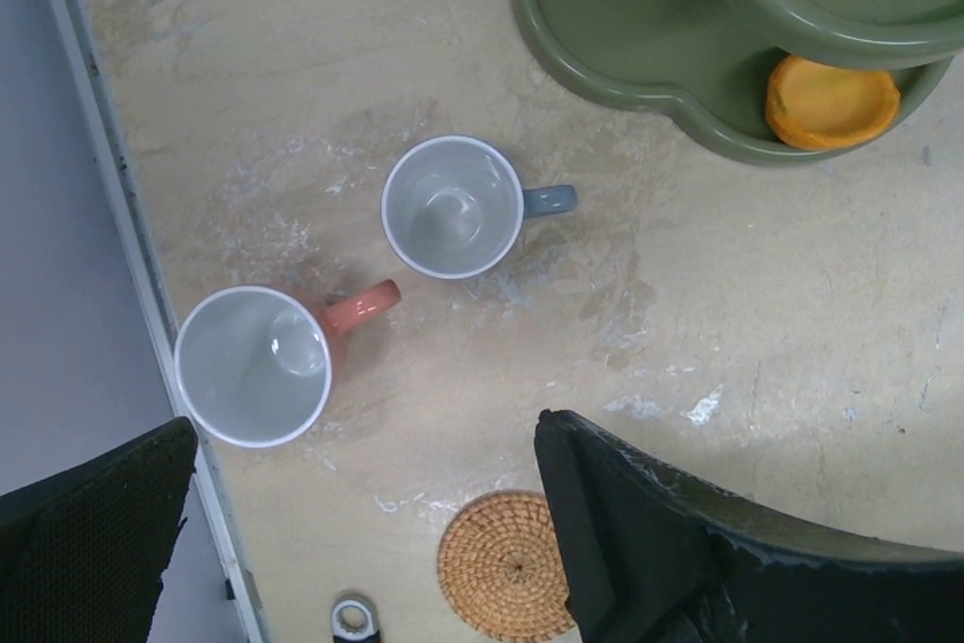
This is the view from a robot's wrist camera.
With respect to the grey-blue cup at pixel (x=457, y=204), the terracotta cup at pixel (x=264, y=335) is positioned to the left in the frame.
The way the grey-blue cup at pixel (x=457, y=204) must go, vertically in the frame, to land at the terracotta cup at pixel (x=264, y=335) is down.
